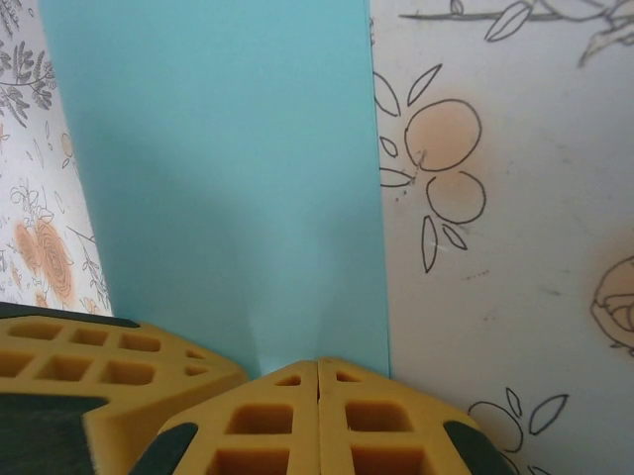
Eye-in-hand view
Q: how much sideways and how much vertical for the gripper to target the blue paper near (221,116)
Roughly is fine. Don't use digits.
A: Left two centimetres, then up six centimetres
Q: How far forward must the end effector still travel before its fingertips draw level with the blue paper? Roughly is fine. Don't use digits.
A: Three centimetres
